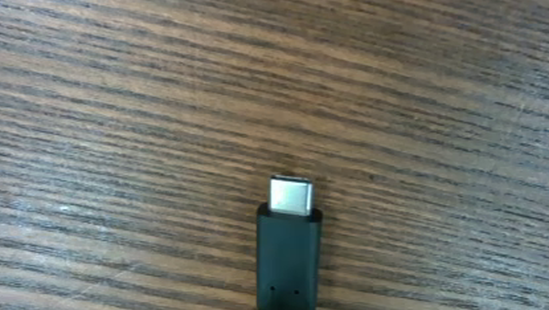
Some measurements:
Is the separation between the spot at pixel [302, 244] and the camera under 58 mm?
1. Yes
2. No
2
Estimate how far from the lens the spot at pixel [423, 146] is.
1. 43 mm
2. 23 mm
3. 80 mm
3
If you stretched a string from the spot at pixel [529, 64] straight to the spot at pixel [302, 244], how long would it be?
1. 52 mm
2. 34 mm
1
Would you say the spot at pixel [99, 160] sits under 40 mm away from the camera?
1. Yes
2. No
2
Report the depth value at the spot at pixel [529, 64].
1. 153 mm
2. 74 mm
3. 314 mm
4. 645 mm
2
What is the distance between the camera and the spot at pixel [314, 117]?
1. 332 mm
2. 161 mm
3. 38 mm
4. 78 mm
4
